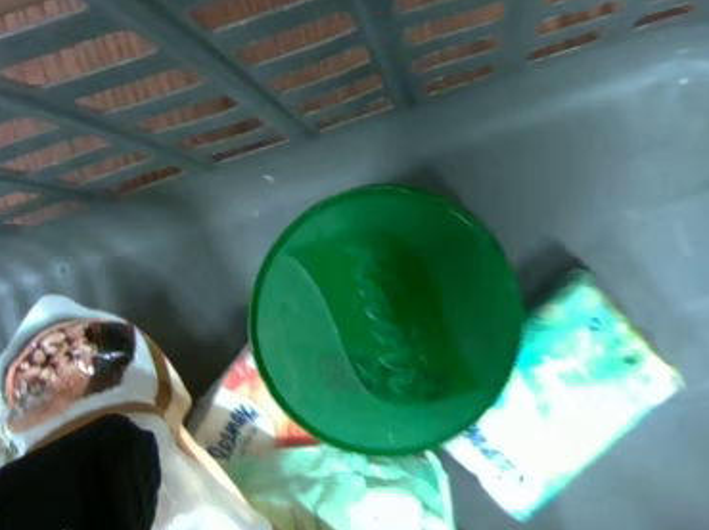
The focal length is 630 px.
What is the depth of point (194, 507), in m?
0.170
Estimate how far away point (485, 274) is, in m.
0.151
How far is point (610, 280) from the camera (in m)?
0.232
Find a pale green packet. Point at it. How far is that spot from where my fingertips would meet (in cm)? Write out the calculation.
Where the fingertips would meet: at (439, 455), depth ≈ 9.5 cm
Pale green packet: at (589, 383), depth ≈ 20.7 cm
Ahead = object depth - fingertip depth = 20.7 - 9.5 = 11.2 cm
Right of the fingertips ≈ 4.9 cm
Down from the fingertips ≈ 1.5 cm
Total distance = sqrt(ahead^2 + right^2 + down^2) = sqrt(11.2^2 + 4.9^2 + 1.5^2) = 12.3 cm
